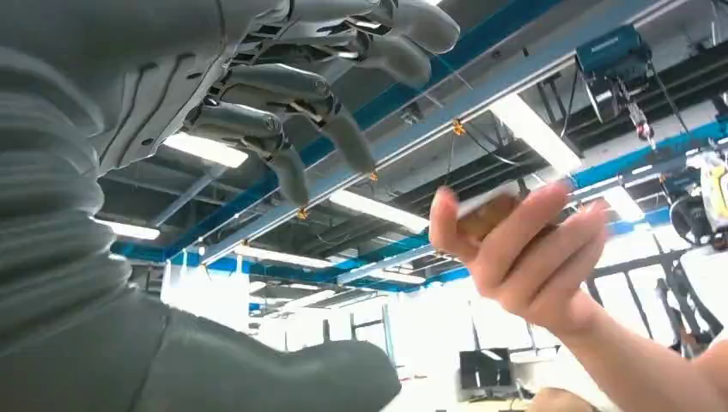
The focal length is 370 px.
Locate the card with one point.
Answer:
(487, 212)

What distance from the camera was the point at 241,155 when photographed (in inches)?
101.10
